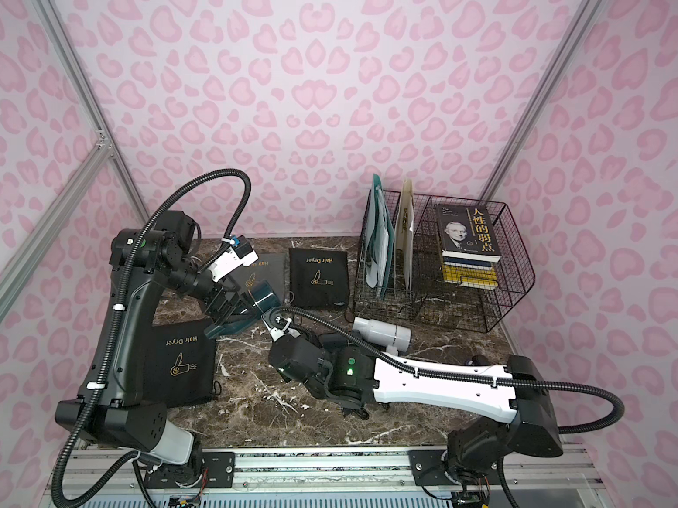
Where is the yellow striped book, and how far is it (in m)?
(452, 267), 0.989 m
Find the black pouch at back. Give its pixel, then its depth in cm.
(314, 274), 111.9 cm
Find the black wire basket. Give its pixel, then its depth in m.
(474, 249), 0.883 m
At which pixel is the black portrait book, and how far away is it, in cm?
(467, 232), 93.4 cm
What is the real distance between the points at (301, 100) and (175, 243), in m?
0.621
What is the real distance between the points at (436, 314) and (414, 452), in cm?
41.4
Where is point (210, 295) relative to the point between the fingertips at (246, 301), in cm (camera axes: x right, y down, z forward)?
-5.2, -2.2, -8.6
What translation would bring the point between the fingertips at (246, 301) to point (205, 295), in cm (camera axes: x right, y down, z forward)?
-6.0, -2.2, -8.7
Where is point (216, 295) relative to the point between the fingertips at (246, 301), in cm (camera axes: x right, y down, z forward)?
-3.7, -2.3, -10.2
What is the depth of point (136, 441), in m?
0.414
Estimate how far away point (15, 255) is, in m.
0.662
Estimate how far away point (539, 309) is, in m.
0.928
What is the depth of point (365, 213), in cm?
111.8
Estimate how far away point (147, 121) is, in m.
0.934
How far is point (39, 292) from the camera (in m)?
0.734
